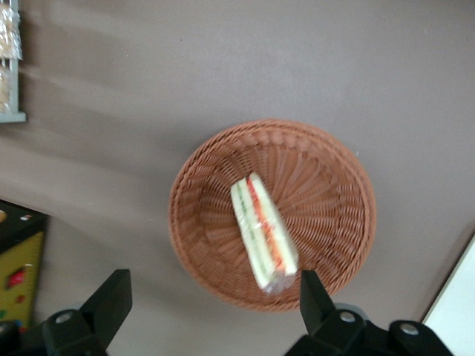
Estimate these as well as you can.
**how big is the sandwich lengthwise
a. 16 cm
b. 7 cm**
a

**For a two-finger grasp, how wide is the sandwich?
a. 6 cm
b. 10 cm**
a

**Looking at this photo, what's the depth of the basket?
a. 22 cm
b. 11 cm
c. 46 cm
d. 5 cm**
c

